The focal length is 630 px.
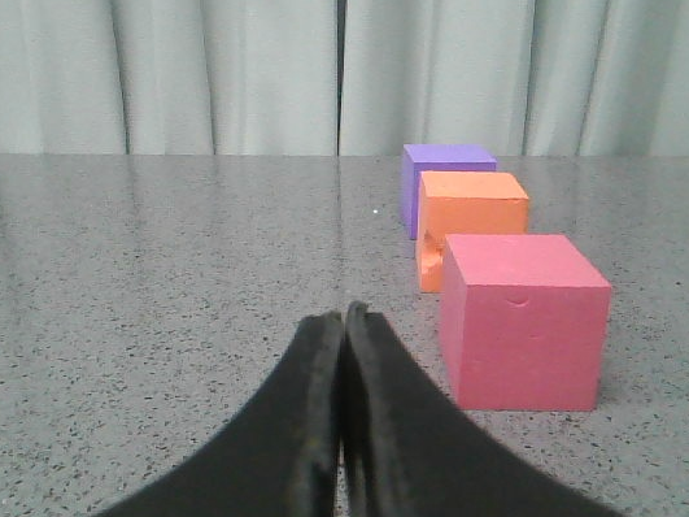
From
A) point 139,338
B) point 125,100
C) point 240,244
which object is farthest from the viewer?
point 125,100

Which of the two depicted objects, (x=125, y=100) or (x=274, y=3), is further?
(x=125, y=100)

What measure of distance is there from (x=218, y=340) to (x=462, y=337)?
132 mm

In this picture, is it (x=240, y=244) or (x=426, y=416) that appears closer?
(x=426, y=416)

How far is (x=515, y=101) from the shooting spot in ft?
2.28

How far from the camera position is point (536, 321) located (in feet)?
0.88

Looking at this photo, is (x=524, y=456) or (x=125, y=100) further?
(x=125, y=100)

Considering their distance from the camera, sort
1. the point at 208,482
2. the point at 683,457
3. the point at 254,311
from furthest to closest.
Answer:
the point at 254,311 > the point at 683,457 > the point at 208,482

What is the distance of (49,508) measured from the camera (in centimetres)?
23.1

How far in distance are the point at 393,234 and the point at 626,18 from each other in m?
0.40

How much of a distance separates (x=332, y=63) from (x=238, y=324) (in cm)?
42.2

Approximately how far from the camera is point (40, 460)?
0.25 meters

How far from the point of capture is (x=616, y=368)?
1.034 feet

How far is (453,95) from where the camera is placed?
0.70 metres

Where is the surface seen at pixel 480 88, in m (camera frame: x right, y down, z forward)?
(0.151, -0.187, 0.694)

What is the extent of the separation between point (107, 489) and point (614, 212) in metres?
0.45

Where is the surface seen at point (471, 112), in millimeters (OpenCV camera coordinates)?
(143, -164, 707)

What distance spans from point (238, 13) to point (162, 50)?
90mm

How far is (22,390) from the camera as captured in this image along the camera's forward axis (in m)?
0.30

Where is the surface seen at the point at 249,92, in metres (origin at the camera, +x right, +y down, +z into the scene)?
(-0.106, -0.185, 0.701)

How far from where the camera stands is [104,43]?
0.67 m

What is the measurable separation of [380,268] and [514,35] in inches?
14.75

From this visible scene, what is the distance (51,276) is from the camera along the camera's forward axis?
1.351ft
